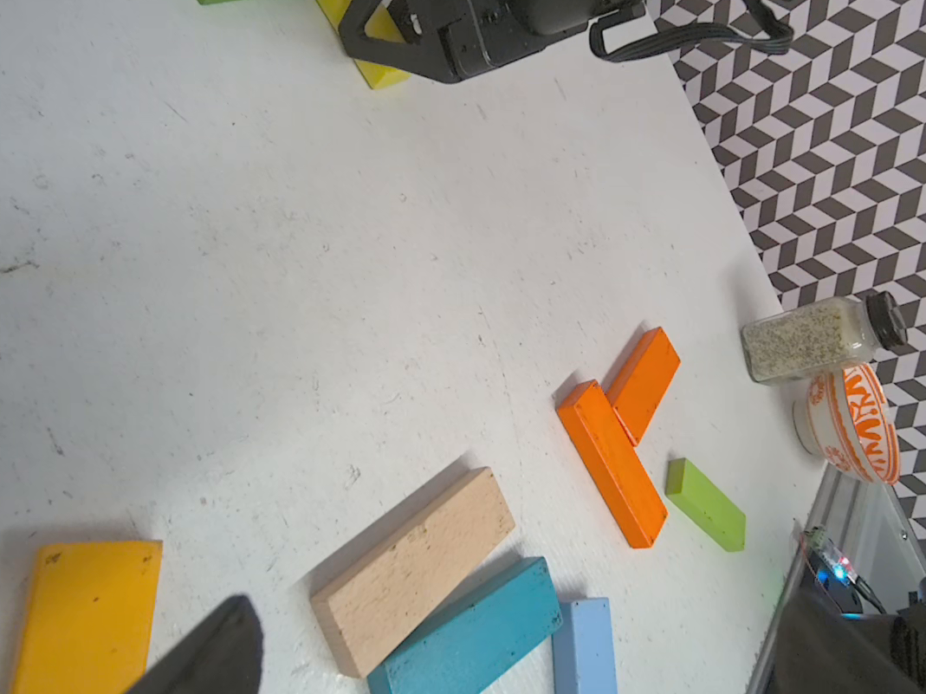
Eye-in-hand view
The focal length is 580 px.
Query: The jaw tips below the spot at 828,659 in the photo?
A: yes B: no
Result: B
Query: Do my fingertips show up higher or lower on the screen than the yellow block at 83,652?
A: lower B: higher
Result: B
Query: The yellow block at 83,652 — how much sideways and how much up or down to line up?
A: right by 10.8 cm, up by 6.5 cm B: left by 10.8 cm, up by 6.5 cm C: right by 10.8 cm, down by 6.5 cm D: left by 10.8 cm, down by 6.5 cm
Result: D
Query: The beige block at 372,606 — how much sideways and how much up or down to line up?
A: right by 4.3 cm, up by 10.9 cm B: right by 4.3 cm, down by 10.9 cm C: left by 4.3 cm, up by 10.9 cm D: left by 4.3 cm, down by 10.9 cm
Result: D
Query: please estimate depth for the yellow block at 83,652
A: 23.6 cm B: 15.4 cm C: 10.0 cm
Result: B
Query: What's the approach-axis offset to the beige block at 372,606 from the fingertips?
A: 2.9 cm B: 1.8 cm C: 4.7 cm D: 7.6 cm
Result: D
